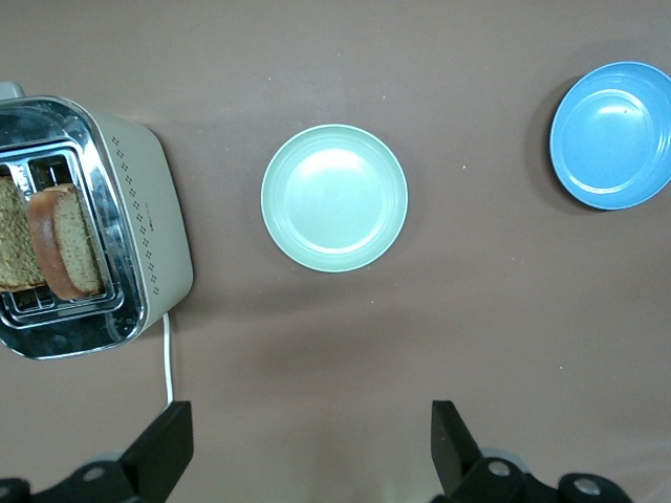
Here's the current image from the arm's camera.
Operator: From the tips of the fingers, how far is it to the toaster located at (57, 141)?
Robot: 36.1 centimetres from the fingertips.
